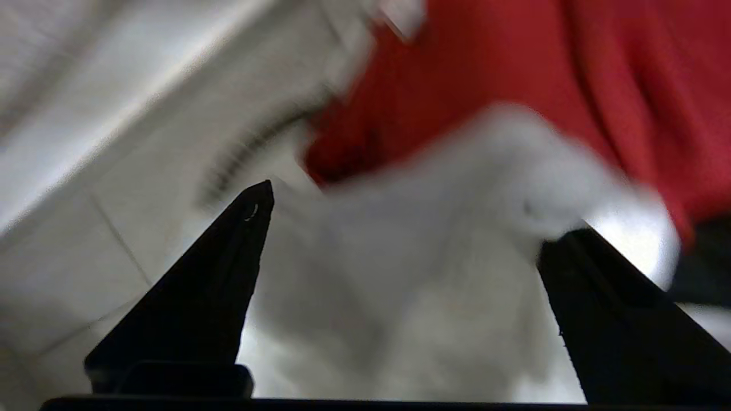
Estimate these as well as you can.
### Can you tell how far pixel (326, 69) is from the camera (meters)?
about 0.533 meters

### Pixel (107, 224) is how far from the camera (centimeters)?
about 73.3 centimeters

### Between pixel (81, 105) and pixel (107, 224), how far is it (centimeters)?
about 33.2 centimeters

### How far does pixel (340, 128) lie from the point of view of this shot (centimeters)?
about 20.1 centimeters

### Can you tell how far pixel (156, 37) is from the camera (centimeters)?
about 42.8 centimeters

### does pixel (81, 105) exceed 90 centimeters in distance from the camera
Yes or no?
no

